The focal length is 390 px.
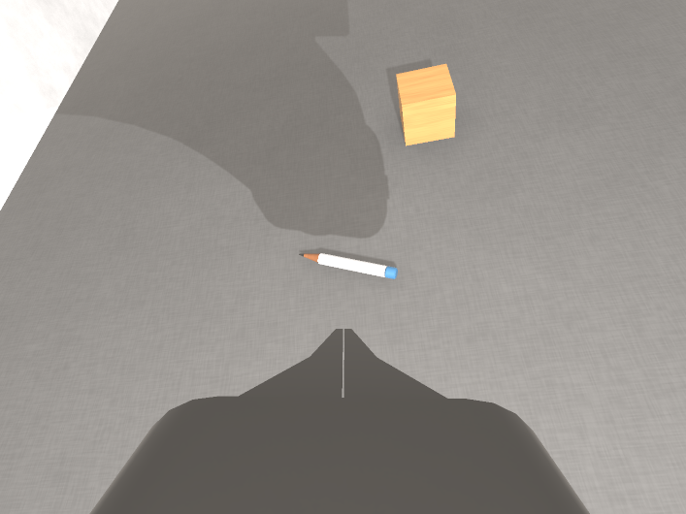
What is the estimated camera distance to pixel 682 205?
292 mm

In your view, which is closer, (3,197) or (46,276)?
(46,276)

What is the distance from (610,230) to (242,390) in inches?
11.69

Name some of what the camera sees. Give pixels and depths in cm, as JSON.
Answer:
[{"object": "cube", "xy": [427, 104], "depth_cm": 34.6}, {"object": "pen", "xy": [353, 265], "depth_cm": 31.3}]

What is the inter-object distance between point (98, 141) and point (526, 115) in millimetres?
502

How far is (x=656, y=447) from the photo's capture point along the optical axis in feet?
0.72

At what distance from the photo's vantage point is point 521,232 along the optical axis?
308mm

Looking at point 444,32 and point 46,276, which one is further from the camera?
point 444,32

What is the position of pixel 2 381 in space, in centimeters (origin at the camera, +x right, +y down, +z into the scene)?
(-28.7, 10.5, 33.4)

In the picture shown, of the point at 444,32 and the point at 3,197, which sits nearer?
the point at 444,32

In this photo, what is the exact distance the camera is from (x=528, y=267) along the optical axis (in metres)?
0.29

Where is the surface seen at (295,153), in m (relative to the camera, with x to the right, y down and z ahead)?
(-0.050, -0.108, 0.412)

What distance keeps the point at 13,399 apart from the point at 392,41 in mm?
531

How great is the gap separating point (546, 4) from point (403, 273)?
395 millimetres

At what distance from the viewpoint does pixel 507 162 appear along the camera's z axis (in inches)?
13.70

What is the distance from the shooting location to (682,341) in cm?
24.4

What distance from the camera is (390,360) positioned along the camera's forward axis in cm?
27.5

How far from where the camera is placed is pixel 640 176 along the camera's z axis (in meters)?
0.31
